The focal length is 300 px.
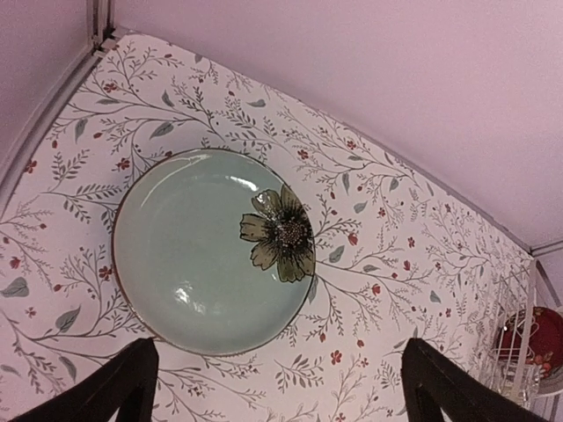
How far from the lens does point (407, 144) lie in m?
0.469

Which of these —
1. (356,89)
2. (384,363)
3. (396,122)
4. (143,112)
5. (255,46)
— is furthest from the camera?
(396,122)

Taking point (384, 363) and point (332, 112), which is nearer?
point (384, 363)

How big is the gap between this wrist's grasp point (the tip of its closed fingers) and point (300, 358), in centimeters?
23.2

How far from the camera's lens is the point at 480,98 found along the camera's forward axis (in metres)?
0.346

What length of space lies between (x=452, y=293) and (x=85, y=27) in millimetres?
708

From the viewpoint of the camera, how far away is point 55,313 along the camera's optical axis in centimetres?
21.0

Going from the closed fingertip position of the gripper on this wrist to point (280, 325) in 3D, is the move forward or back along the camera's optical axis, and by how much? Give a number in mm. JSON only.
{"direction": "forward", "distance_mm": 171}

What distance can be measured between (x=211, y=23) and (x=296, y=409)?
0.477 meters

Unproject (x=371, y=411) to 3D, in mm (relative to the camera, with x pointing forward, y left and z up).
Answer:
(307, -118, -259)

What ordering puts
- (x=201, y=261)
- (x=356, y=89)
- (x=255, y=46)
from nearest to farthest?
(x=201, y=261) → (x=255, y=46) → (x=356, y=89)

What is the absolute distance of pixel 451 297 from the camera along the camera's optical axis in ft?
1.411

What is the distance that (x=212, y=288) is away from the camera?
265mm

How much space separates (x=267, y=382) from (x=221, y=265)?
133mm

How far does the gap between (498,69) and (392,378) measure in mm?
435

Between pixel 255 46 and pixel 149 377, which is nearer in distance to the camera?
pixel 149 377

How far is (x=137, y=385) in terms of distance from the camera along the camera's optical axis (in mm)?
78

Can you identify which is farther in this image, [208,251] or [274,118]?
[274,118]

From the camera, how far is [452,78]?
33.5 centimetres

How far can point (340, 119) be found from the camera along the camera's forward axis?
1.481 ft

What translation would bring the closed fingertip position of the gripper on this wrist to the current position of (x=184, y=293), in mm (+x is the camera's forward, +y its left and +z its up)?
(157, 84, -25)

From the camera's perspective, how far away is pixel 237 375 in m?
0.264

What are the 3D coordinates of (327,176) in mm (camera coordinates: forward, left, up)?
(394, -65, 41)

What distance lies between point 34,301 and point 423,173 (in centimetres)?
58.7

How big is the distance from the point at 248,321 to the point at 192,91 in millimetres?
276

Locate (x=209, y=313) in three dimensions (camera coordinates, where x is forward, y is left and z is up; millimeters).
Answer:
(254, 62, -96)

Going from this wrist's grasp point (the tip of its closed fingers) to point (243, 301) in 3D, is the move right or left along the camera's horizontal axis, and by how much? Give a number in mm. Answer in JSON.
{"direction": "left", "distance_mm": 33}
